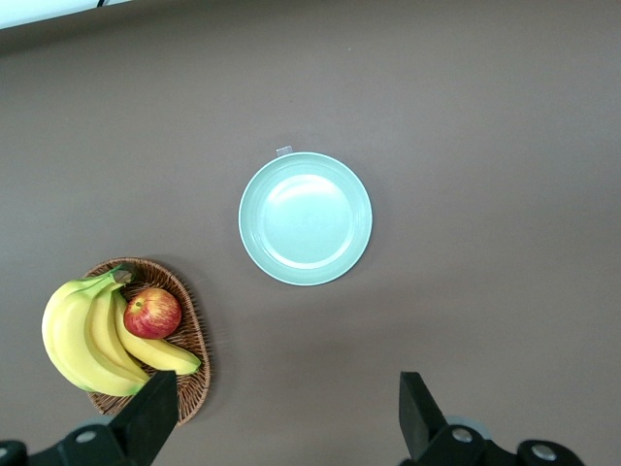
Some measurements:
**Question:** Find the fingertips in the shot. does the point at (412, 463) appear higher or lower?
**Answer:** Lower

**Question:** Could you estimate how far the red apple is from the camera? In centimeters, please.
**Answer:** 53.1 cm

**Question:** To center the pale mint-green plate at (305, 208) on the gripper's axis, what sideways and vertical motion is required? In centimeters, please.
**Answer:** 0.3 cm left, 7.0 cm up

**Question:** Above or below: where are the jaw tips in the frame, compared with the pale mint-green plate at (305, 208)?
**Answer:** Below

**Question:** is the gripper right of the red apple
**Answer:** Yes

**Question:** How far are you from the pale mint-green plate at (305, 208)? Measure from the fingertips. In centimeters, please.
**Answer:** 42.3 cm

